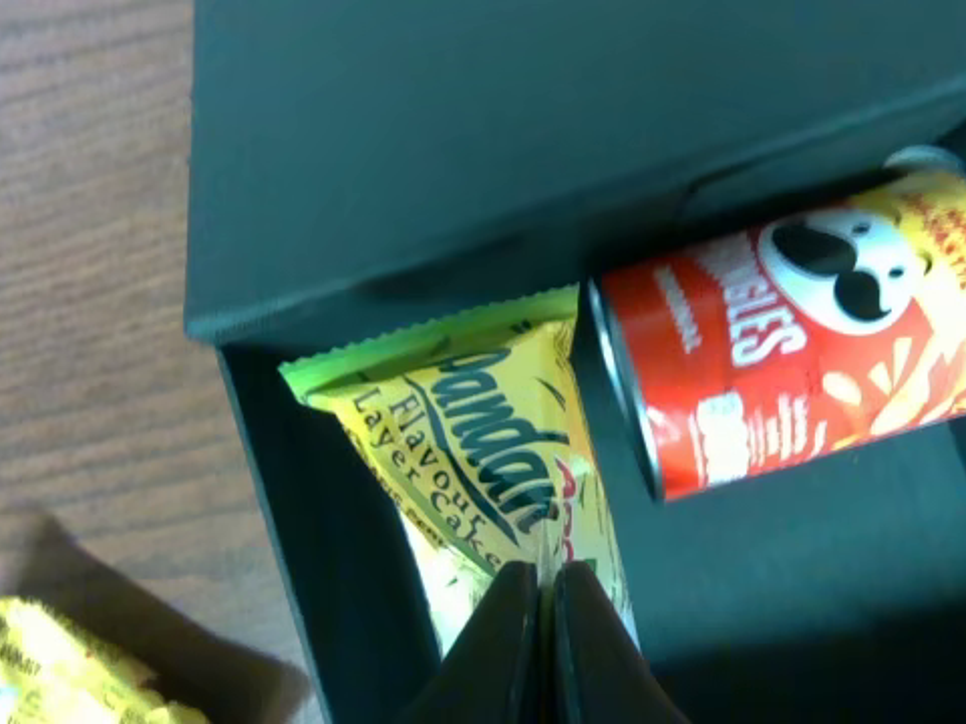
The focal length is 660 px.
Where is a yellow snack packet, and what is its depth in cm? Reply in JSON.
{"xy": [35, 672], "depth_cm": 20.1}
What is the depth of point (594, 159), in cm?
15.0
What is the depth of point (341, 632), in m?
0.162
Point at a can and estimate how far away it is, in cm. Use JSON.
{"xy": [852, 322], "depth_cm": 15.3}
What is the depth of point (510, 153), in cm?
15.5
